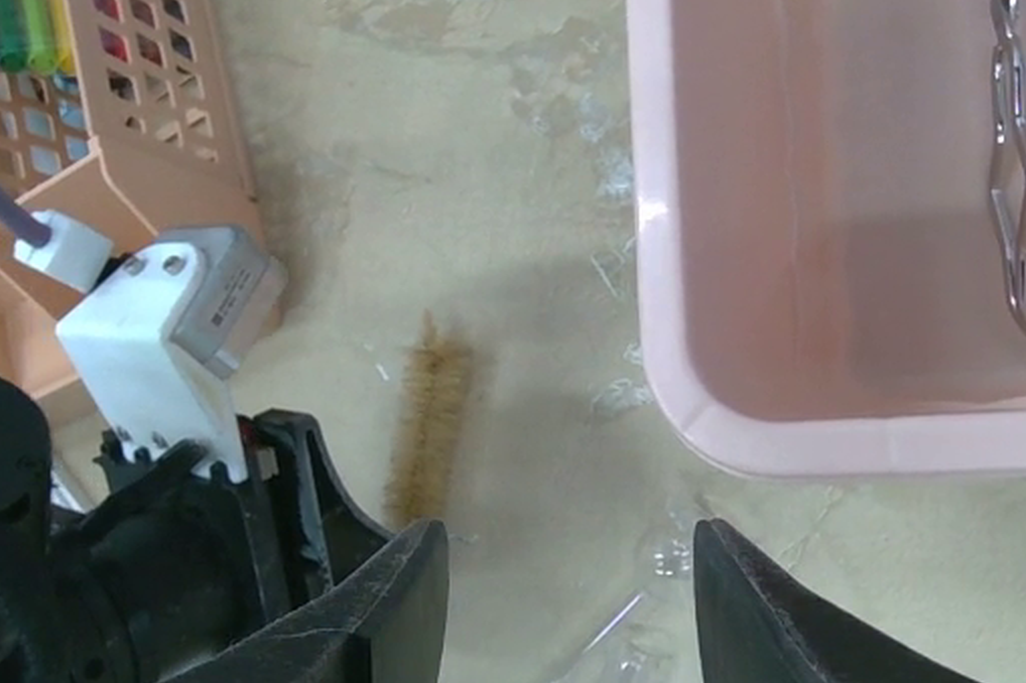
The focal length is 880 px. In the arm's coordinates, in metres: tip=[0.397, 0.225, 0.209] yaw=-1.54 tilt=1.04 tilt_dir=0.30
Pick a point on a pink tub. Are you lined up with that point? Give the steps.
Pink tub: pixel (843, 363)
Going straight down, the gripper lands at: (789, 527)
Gap right in the image ≈ 0.022 m
Gap up in the image ≈ 0.058 m
Image right, in the arm's axes = (cos(yaw), sin(yaw)) = (cos(-1.54), sin(-1.54)) = (0.031, -1.000)
Image up, in the arm's axes = (-sin(yaw), cos(yaw)) = (1.000, 0.031)
Move = gap right × image right + gap up × image up = 0.022 × (0.031, -1.000) + 0.058 × (1.000, 0.031) = (0.059, -0.020) m
Goal = tip + move = (0.397, 0.225) + (0.059, -0.020) = (0.456, 0.205) m
Distance to move = √(0.059² + (-0.020)²) = 0.062 m
Lined up (within 0.02 m)? 0.062 ≥ 0.02, so no
